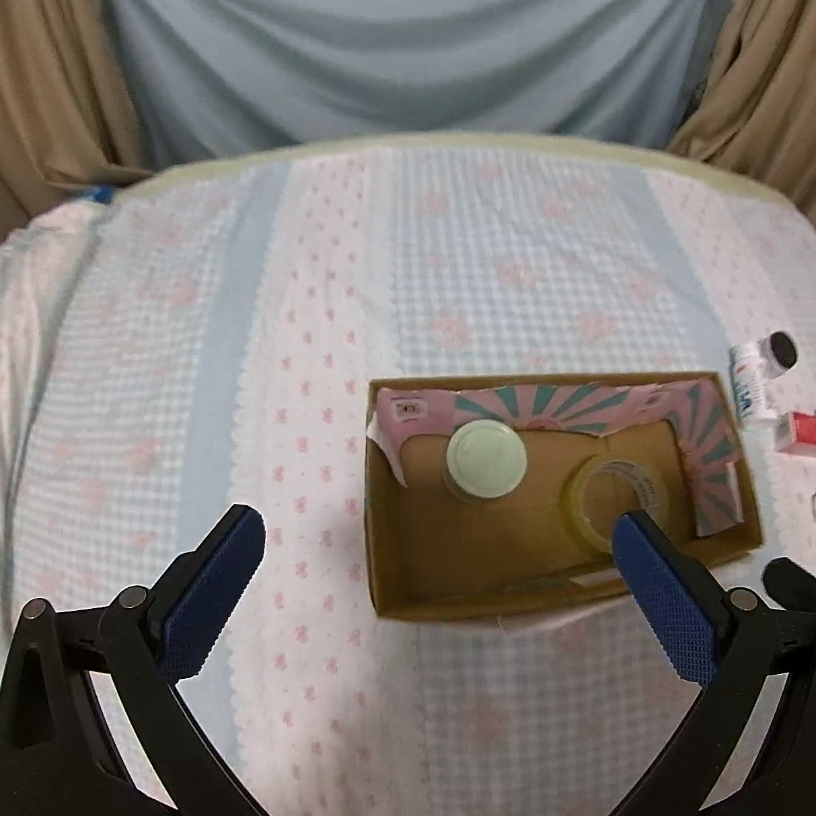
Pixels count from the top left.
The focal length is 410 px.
Operator: Would a 4 cm slot accommodate the green lid widthwise?
Robot: no
Operator: Please tell me the depth of the green lid as seen from the camera. (in cm)
Robot: about 34.9 cm
Operator: Can you tell me which is farther away, the blue cloth at column 385, row 55 or the white bottle at column 755, row 408?
Robot: the blue cloth
